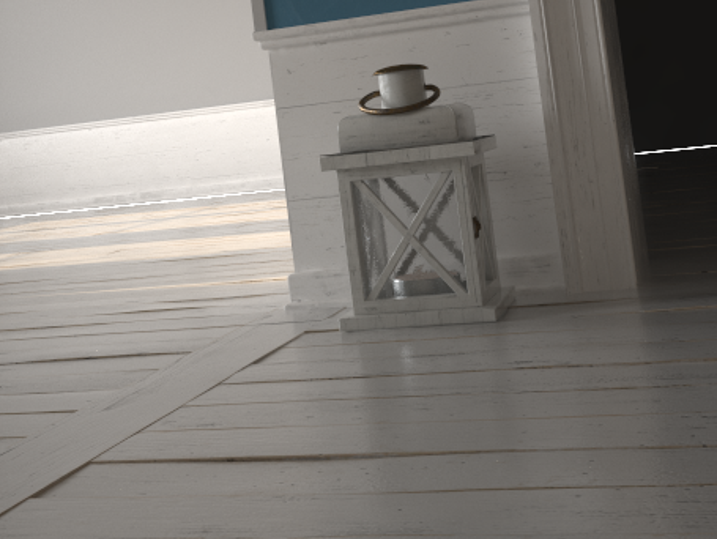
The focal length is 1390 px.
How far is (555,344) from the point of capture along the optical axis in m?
2.26

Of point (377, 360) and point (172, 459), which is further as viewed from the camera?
point (377, 360)

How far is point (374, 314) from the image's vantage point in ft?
8.58

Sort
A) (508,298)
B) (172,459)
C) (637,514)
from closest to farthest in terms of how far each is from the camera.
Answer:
(637,514) < (172,459) < (508,298)

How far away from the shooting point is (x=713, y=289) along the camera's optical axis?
2678 mm

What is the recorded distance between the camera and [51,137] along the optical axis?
963 centimetres

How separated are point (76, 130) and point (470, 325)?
7.43 metres

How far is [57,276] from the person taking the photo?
14.5 ft

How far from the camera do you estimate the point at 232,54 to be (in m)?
9.23

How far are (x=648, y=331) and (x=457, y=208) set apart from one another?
0.43 meters

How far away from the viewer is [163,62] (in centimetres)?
936

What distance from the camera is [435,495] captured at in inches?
57.6

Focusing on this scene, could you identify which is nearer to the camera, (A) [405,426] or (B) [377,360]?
(A) [405,426]

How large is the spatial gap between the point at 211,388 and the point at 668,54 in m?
6.88

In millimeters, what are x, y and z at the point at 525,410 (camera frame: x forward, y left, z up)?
(1819, -205, -172)

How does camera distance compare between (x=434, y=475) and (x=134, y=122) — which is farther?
(x=134, y=122)

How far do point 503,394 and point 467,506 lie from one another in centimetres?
52

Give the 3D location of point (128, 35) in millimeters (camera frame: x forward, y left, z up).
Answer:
(9401, 1573, 1596)

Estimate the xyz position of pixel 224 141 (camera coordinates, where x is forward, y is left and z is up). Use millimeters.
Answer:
(9316, 893, 853)

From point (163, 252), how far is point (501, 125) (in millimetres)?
2305

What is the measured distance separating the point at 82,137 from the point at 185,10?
117cm

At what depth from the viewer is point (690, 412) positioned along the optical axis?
1.72m

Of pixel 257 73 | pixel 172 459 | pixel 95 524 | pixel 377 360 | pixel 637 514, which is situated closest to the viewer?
pixel 637 514
